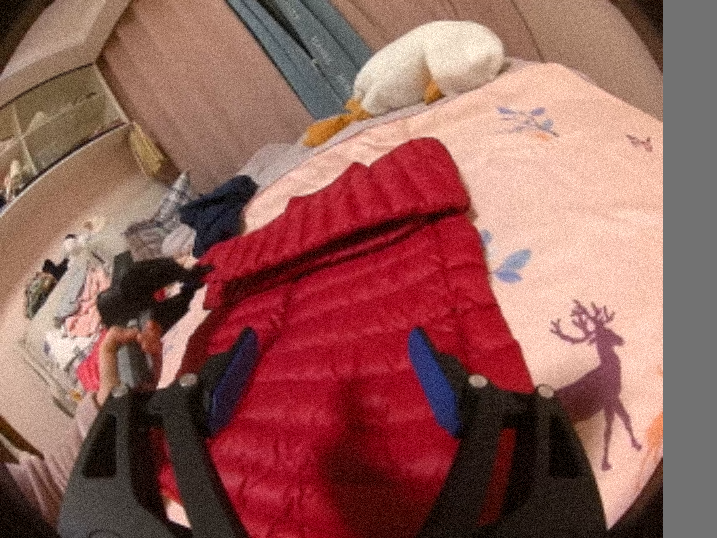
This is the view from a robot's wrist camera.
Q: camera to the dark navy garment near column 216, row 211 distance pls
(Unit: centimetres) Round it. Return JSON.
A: {"estimate_cm": 74}
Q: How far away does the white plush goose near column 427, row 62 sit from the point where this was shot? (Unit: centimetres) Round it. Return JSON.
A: {"estimate_cm": 44}
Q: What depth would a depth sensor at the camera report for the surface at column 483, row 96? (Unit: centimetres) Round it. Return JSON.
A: {"estimate_cm": 40}
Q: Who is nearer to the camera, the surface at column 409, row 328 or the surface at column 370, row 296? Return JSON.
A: {"estimate": "surface at column 409, row 328"}
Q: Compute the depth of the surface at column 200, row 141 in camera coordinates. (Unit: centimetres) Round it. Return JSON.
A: {"estimate_cm": 135}
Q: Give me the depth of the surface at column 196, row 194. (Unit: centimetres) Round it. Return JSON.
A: {"estimate_cm": 134}
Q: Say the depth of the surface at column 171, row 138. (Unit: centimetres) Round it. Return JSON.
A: {"estimate_cm": 133}
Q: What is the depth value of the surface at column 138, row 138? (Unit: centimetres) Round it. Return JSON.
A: {"estimate_cm": 119}
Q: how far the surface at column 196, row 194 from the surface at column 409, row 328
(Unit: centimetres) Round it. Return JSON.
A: {"estimate_cm": 153}
